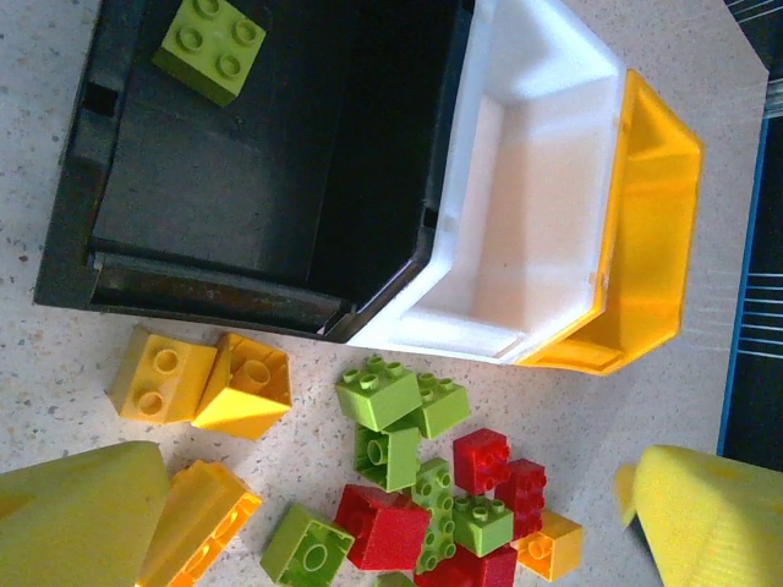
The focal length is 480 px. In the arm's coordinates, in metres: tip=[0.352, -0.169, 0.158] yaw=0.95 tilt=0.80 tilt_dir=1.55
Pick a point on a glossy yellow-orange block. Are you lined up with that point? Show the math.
Glossy yellow-orange block: at (211, 504)
Where the gripper would land if lowered vertically: (199, 366)
Gap right in the image ~ 0.002 m
Gap up in the image ~ -0.054 m
Image right, in the arm's axes = (cos(yaw), sin(yaw)) = (cos(0.95), sin(0.95)) = (0.582, 0.813)
Image up, in the arm's axes = (-sin(yaw), cos(yaw)) = (-0.813, 0.582)
Move = gap right * image right + gap up * image up = 0.002 * (0.582, 0.813) + (-0.054) * (-0.813, 0.582) = (0.045, -0.030) m
Goal = tip + move = (0.352, -0.169) + (0.045, -0.030) = (0.397, -0.199) m
Length of the move = sqrt(0.045**2 + (-0.030)**2) = 0.054 m
Lined up (within 0.02 m)? 0.054 >= 0.02, so no
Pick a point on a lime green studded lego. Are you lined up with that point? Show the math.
Lime green studded lego: at (211, 45)
Where the gripper would land if lowered vertically: (199, 366)
Gap right in the image ~ 0.006 m
Gap up in the image ~ 0.125 m
Image right, in the arm's axes = (cos(yaw), sin(yaw)) = (cos(0.95), sin(0.95)) = (0.582, 0.813)
Image up, in the arm's axes = (-sin(yaw), cos(yaw)) = (-0.813, 0.582)
Move = gap right * image right + gap up * image up = 0.006 * (0.582, 0.813) + 0.125 * (-0.813, 0.582) = (-0.098, 0.078) m
Goal = tip + move = (0.352, -0.169) + (-0.098, 0.078) = (0.254, -0.091) m
Length of the move = sqrt((-0.098)**2 + 0.078**2) = 0.125 m
Lined up (within 0.02 m)? 0.125 >= 0.02, so no
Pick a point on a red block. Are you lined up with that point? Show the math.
Red block: at (387, 525)
Where the gripper would land if lowered vertically: (199, 366)
Gap right in the image ~ 0.090 m
Gap up in the image ~ -0.093 m
Image right, in the arm's axes = (cos(yaw), sin(yaw)) = (cos(0.95), sin(0.95)) = (0.582, 0.813)
Image up, in the arm's axes = (-sin(yaw), cos(yaw)) = (-0.813, 0.582)
Move = gap right * image right + gap up * image up = 0.090 * (0.582, 0.813) + (-0.093) * (-0.813, 0.582) = (0.128, 0.019) m
Goal = tip + move = (0.352, -0.169) + (0.128, 0.019) = (0.480, -0.150) m
Length of the move = sqrt(0.128**2 + 0.019**2) = 0.129 m
Lined up (within 0.02 m)? 0.129 >= 0.02, so no
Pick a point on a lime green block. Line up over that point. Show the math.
Lime green block: at (482, 519)
Where the gripper would land if lowered vertically: (199, 366)
Gap right in the image ~ 0.167 m
Gap up in the image ~ -0.117 m
Image right, in the arm's axes = (cos(yaw), sin(yaw)) = (cos(0.95), sin(0.95)) = (0.582, 0.813)
Image up, in the arm's axes = (-sin(yaw), cos(yaw)) = (-0.813, 0.582)
Move = gap right * image right + gap up * image up = 0.167 * (0.582, 0.813) + (-0.117) * (-0.813, 0.582) = (0.192, 0.068) m
Goal = tip + move = (0.352, -0.169) + (0.192, 0.068) = (0.544, -0.101) m
Length of the move = sqrt(0.192**2 + 0.068**2) = 0.204 m
Lined up to begin with (within 0.02 m)? 0.204 >= 0.02, so no
